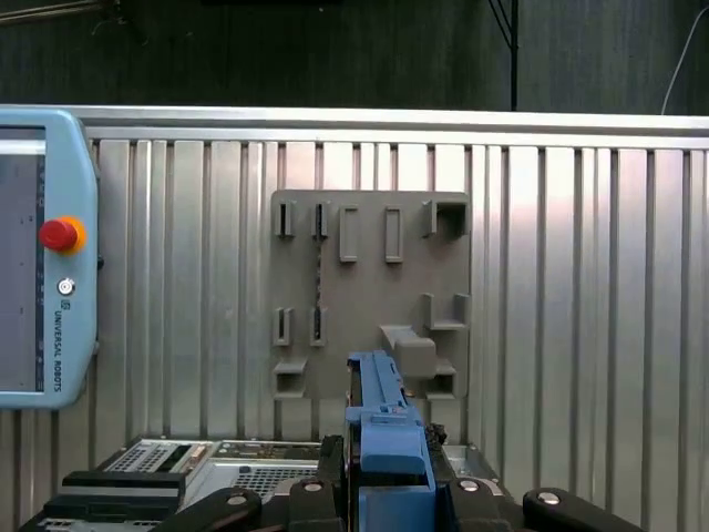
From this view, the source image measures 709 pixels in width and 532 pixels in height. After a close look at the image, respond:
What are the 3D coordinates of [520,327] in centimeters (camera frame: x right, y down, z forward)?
(17.8, 5.9, 46.8)

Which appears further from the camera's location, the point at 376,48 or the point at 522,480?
the point at 376,48

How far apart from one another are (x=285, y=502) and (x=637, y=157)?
0.52 m

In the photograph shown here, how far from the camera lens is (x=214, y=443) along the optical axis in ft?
1.46

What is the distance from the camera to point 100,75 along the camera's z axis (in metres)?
1.28

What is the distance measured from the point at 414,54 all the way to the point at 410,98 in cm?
12.9

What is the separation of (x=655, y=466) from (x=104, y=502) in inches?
20.91

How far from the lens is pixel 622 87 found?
1.29 meters

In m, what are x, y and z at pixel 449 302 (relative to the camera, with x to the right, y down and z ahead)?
(0.100, 0.031, 0.456)

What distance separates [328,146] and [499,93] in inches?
39.91

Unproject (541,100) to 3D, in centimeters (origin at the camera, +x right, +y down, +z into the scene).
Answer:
(55.3, -50.6, 128.2)

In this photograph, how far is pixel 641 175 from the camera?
46.8 cm

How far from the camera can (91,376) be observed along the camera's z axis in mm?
461

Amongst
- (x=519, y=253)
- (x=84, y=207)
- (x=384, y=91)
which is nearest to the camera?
(x=84, y=207)

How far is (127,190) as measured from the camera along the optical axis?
1.509 ft

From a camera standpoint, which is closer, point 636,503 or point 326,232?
point 326,232

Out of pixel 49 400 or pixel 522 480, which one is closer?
pixel 49 400

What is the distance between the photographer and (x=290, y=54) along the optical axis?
1277mm

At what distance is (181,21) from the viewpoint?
1277mm

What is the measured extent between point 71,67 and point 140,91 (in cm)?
21.9

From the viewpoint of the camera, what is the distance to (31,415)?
461 mm

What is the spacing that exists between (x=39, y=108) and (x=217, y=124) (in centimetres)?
16.8

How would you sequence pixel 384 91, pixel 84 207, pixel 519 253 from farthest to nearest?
pixel 384 91 → pixel 519 253 → pixel 84 207
